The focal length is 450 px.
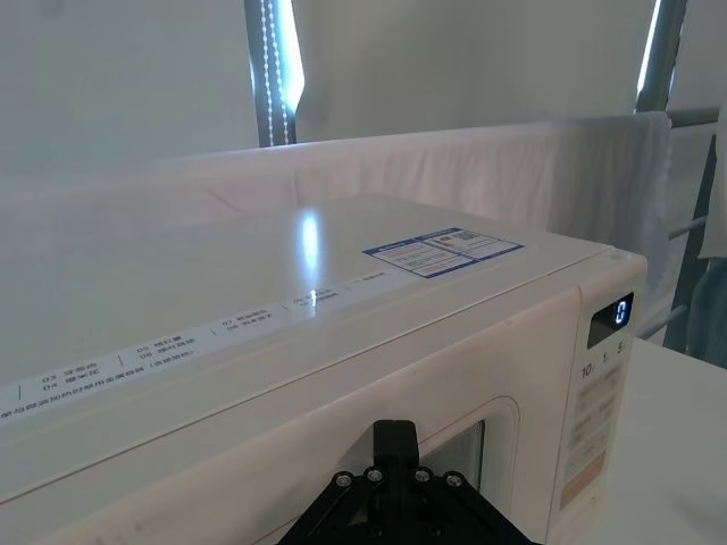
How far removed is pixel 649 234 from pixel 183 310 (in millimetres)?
1192

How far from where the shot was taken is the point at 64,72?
1.772 ft

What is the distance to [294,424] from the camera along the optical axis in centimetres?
16.0

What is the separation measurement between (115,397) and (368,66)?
775mm

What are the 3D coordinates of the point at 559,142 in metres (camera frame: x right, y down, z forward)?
(0.344, -0.233, 0.804)

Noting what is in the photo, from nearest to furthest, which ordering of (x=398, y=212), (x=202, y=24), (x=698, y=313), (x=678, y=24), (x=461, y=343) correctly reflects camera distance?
(x=461, y=343) < (x=398, y=212) < (x=202, y=24) < (x=698, y=313) < (x=678, y=24)

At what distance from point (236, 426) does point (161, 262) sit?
179mm

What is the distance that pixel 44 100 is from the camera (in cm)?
53.3

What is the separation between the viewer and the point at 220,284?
25.8 centimetres

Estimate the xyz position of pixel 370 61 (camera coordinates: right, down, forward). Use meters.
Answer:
(0.006, -0.383, 0.816)

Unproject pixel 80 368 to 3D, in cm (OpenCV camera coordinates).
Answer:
(-11.8, 3.9, 18.3)

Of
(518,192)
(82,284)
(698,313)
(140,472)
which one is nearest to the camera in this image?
(140,472)

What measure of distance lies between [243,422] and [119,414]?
4.6 centimetres

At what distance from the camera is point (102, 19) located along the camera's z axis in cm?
55.1

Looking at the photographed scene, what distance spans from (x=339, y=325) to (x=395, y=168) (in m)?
0.42

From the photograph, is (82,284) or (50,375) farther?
(82,284)

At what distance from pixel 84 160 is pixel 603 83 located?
1.41 metres

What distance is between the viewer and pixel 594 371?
28.0 centimetres

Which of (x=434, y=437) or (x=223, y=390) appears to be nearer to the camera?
(x=223, y=390)

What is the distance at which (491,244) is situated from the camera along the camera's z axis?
31.0 centimetres

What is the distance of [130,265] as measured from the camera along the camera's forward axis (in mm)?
297

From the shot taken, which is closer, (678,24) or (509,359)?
(509,359)

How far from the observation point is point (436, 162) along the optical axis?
64.0 centimetres
